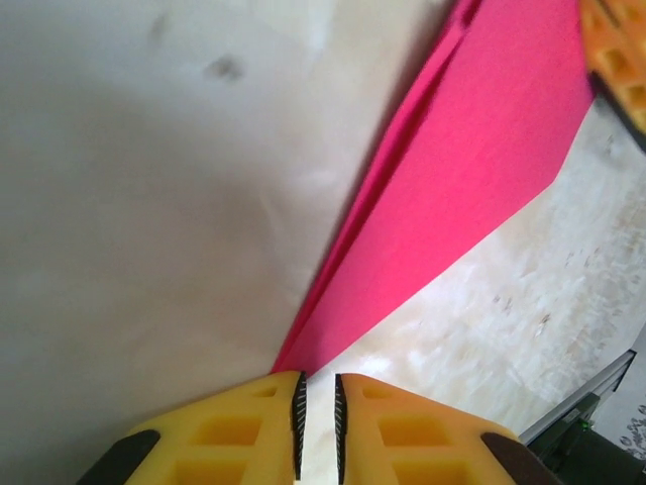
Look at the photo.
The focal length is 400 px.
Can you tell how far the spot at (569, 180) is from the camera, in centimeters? Approx. 15.6 centimeters
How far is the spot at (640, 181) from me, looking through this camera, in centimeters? Approx. 22.5 centimeters
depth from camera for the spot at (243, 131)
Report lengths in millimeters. Approx. 62 millimeters
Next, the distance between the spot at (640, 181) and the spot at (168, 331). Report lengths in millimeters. Approx. 269 millimeters
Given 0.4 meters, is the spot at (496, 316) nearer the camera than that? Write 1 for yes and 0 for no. 1
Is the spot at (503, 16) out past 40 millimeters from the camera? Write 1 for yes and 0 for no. 1
